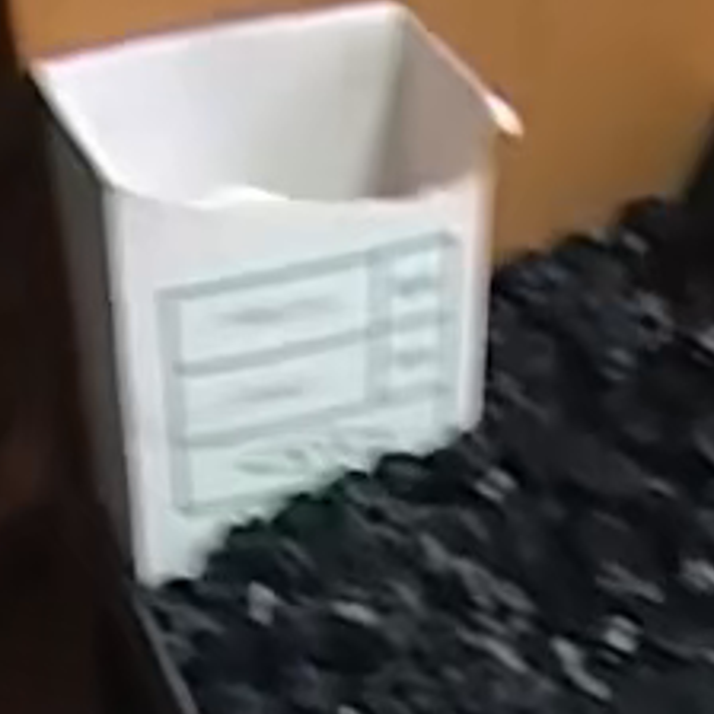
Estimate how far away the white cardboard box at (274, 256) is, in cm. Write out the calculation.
Edge pixels: (189, 29), (186, 578)
Physical size: about 17.0 cm
Size in pixels = sqrt((189 - 186)^2 + (578 - 29)^2) = 549 px
Focal length: about 1860 px
Distance from the camera = focal length * physical size / size in pixels = 1860 * 17.0 / 549 = 57.6 cm
